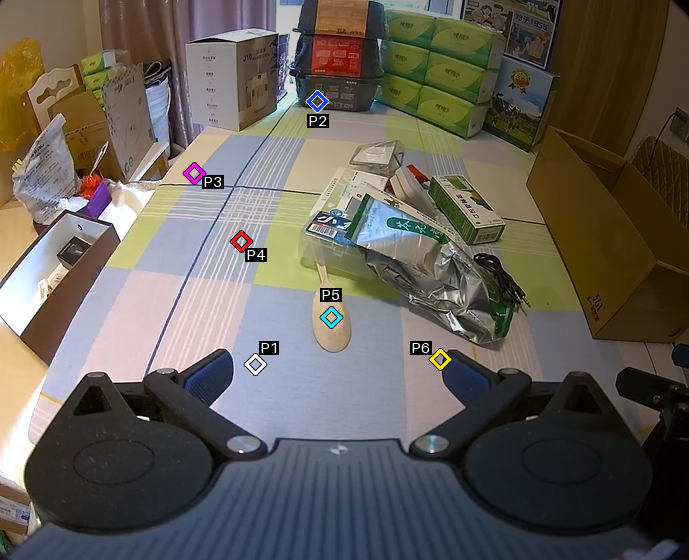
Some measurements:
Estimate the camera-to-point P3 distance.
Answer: about 447 millimetres
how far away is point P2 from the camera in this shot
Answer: about 627 millimetres
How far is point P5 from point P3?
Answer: about 337 millimetres
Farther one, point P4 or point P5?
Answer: point P4
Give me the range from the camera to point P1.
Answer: about 257 millimetres
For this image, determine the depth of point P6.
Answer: about 271 millimetres
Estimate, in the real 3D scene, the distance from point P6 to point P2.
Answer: about 590 millimetres
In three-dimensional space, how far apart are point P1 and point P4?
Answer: about 155 millimetres
